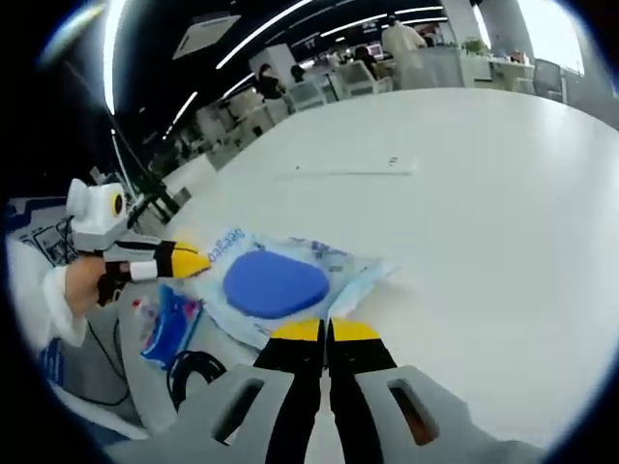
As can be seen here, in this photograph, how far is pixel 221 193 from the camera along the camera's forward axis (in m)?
0.526

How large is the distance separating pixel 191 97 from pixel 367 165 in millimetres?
5572

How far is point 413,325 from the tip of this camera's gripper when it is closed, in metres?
0.064

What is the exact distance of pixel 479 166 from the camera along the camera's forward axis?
21.3 centimetres

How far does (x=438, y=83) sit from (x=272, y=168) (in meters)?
1.272

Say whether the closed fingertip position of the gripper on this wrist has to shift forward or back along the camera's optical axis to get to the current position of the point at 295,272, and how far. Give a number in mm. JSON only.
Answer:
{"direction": "forward", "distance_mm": 64}

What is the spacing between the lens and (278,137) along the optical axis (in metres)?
0.714

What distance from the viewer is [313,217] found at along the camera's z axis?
0.906 feet

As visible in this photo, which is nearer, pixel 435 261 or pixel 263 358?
pixel 263 358

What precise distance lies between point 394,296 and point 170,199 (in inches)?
35.99

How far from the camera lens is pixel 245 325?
0.161 m

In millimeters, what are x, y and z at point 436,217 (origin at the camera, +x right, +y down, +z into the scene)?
(124, -9, 193)

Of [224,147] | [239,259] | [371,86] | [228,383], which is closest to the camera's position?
[228,383]

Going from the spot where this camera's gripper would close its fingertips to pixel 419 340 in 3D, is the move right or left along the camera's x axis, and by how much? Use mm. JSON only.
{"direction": "right", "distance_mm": 62}

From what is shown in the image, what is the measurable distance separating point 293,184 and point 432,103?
0.449 m

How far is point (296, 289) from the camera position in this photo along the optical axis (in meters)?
0.173

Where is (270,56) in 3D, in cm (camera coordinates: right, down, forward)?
(-127.2, -433.9, 379.1)

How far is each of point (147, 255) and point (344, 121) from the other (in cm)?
57.2

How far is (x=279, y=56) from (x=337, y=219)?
18.805 feet

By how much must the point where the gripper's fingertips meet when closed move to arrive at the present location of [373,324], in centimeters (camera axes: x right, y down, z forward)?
(3.2, 2.4, 2.0)

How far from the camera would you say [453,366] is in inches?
3.75

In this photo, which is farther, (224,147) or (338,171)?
(224,147)

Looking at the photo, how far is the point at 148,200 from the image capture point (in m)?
0.548

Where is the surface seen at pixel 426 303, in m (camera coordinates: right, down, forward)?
(0.085, 0.062, 0.141)

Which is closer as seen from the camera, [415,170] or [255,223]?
[415,170]

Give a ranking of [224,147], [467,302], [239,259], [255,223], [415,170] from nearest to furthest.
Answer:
[467,302], [239,259], [415,170], [255,223], [224,147]

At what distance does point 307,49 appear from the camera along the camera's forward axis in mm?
2487
